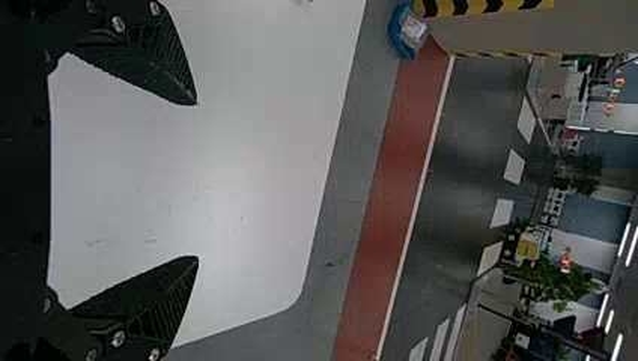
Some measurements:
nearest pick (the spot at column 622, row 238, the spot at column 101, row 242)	the spot at column 101, row 242
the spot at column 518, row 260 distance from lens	7.50 m
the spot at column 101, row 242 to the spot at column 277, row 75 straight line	0.27 m
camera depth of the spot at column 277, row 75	0.41 m
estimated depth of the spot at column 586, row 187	11.07 m
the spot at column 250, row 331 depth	1.66 m
